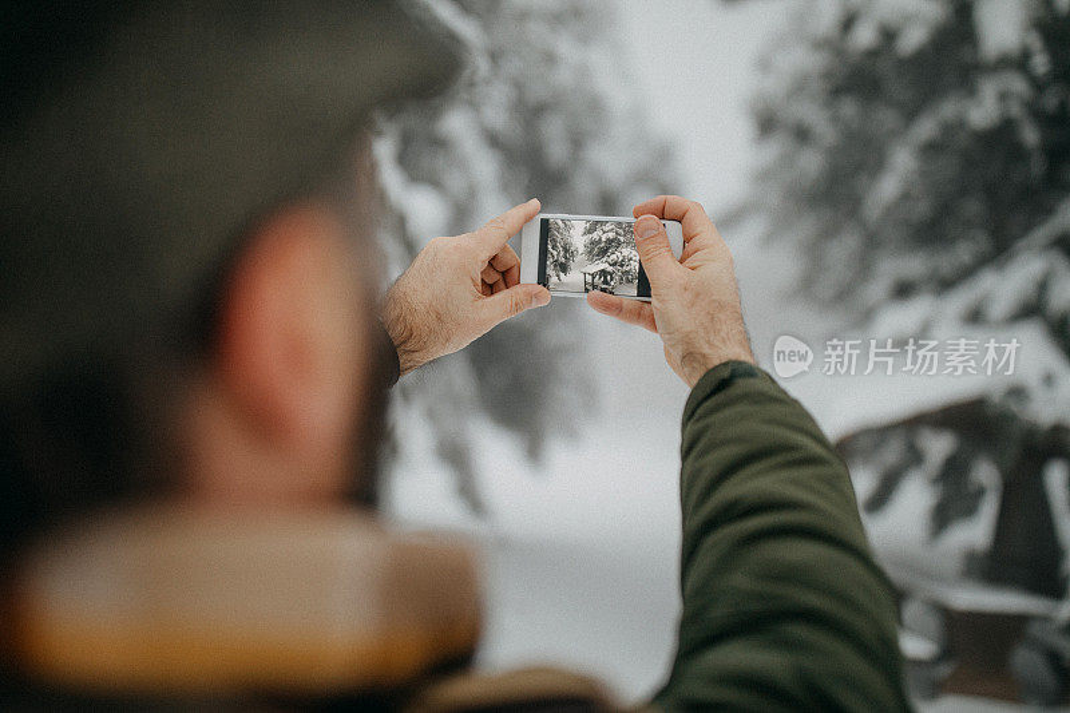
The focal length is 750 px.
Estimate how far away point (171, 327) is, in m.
0.25
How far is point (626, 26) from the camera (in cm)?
82.2
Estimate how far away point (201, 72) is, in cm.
26.7
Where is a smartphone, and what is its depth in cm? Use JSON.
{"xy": [587, 254], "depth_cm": 63.1}
